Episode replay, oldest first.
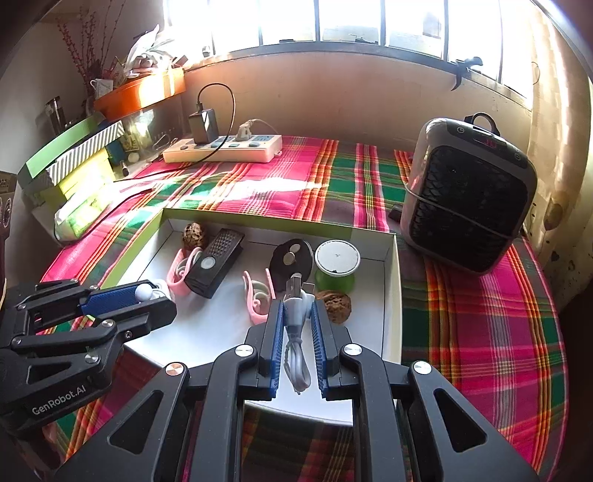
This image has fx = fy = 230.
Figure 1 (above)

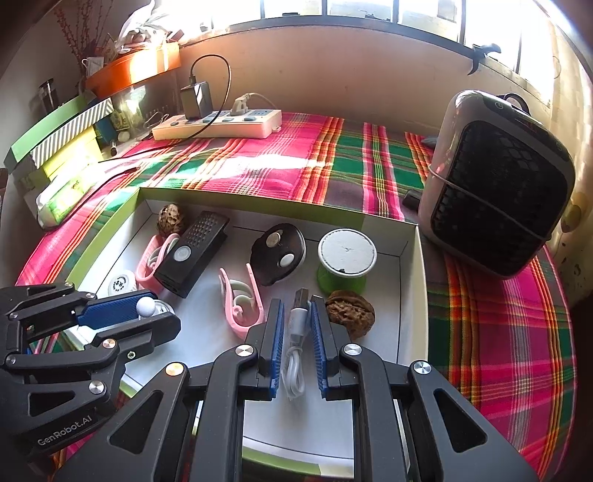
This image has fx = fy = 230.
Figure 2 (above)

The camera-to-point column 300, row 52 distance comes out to 340 millimetres.
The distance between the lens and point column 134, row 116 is 372 millimetres.
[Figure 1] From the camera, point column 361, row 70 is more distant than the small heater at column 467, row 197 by 214 millimetres.
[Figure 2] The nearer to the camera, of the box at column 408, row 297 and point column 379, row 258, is the box at column 408, row 297.
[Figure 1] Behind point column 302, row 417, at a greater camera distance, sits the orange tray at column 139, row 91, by 214 millimetres.
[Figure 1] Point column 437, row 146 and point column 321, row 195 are 165 millimetres apart.
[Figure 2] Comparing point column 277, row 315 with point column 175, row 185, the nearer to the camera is point column 277, row 315.
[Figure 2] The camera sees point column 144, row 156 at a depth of 314 millimetres.
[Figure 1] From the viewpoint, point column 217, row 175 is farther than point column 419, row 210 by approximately 161 millimetres.
